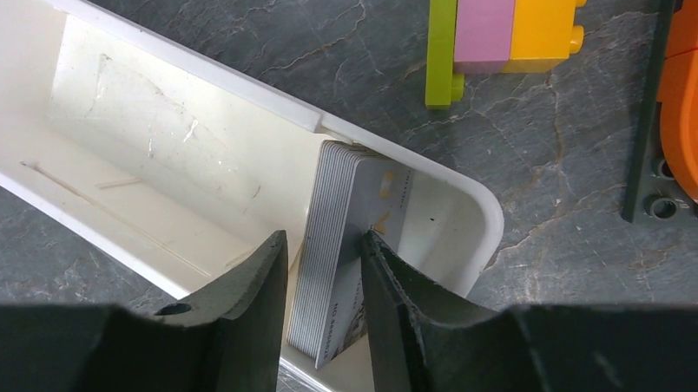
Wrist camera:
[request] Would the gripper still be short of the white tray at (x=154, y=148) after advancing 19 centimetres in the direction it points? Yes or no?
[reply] No.
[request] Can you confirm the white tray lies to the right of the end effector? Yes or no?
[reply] No.
